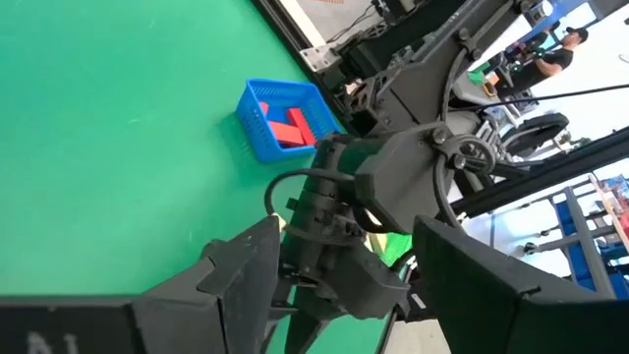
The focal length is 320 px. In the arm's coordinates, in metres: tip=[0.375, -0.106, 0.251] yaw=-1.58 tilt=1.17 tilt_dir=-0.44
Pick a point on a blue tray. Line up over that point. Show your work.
Blue tray: pixel (257, 129)
Spot straight below the gripper: (114, 338)
Error right in the picture ≈ 0.076 m
Error up in the picture ≈ 0.263 m
Picture right, in the arm's axes = (cos(yaw), sin(yaw)) = (cos(-1.58), sin(-1.58)) = (-0.009, -1.000)
Picture up, in the arm's axes = (-sin(yaw), cos(yaw)) = (1.000, -0.009)
Move = error right × picture right + error up × picture up = 0.076 × (-0.009, -1.000) + 0.263 × (1.000, -0.009) = (0.262, -0.078) m
New position = tip + move = (0.375, -0.106) + (0.262, -0.078) = (0.637, -0.184) m
Distance to move = √(0.262² + (-0.078)²) = 0.273 m
Lined up already (within 0.02 m)? 0.273 ≥ 0.02, so no
